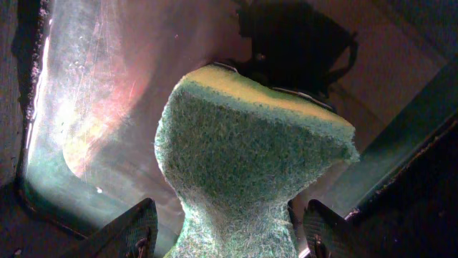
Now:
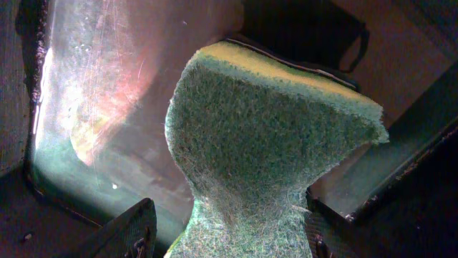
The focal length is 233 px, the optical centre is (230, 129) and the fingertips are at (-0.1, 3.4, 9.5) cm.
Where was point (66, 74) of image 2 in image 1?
[59, 93]
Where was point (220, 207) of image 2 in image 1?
[208, 222]
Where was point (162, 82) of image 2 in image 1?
[152, 101]
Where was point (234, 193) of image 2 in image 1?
[219, 210]
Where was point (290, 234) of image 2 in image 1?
[275, 247]
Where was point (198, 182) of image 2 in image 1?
[188, 197]
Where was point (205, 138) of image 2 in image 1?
[191, 157]
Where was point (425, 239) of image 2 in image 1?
[402, 251]
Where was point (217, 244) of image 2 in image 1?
[205, 257]
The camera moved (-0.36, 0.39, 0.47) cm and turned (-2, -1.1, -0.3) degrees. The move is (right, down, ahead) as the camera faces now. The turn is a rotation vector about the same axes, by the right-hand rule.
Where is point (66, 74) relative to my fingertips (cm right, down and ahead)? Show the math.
Same point in image 1: (59, 93)
Lens distortion: small
With the camera's turn undone = (59, 93) rotated by (2, 1.1, 0.3) degrees = (65, 84)
Disparity in y = 84 - 74 = 10 px
Pixels from centre = 84 - 129 = -45 px
Depth = (focal length * move down - pixels from centre * move ahead) / disparity = (233 * 0.39 - (-45) * 0.47) / 10 = (90.87 - (-21.15)) / 10 = 112.02 / 10 = 11.2 cm
Right of the camera = (x - centre x) * depth / focal length = (66 - 230) * 11.2 / 233 = -7.9 cm
Down from the camera = (y - centre y) * depth / focal length = (74 - 129) * 11.2 / 233 = -2.6 cm
Offset = (right, down, depth) - fingertips = (-7.9, -2.6, 11.2) - (-0.1, 3.4, 9.5) = (-7.8, -6.0, 1.7) cm
If I closed now, would that point be between the fingertips? no
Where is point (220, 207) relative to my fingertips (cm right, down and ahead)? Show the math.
Same point in image 1: (208, 222)
Lens distortion: small
With the camera's turn undone = (208, 222) rotated by (2, 1.1, 0.3) degrees = (212, 212)
Disparity in x = 212 - 220 = -8 px, too small to triangulate
Depth: about 9.0 cm
Right of the camera = (x - centre x) * depth / focal length = (220 - 230) * 9.0 / 233 = -0.4 cm
Down from the camera = (y - centre y) * depth / focal length = (207 - 129) * 9.0 / 233 = 3.0 cm
Offset = (right, down, depth) - fingertips = (-0.4, 3.0, 9.0) - (-0.1, 3.4, 9.5) = (-0.3, -0.4, -0.5) cm
If I closed now, would that point be between the fingertips? yes
